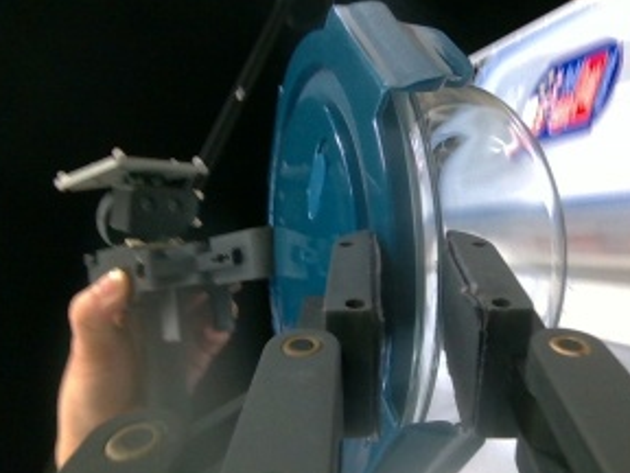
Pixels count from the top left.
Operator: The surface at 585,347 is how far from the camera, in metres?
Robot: 0.06
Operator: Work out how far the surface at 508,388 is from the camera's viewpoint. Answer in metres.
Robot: 0.07
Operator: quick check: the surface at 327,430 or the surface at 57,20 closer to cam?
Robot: surface at 327,430
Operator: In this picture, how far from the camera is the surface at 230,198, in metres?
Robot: 1.33
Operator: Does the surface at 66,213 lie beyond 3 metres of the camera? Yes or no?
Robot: no
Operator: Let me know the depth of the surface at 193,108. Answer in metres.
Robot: 1.33
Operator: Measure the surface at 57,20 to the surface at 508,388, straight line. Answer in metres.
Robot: 1.42
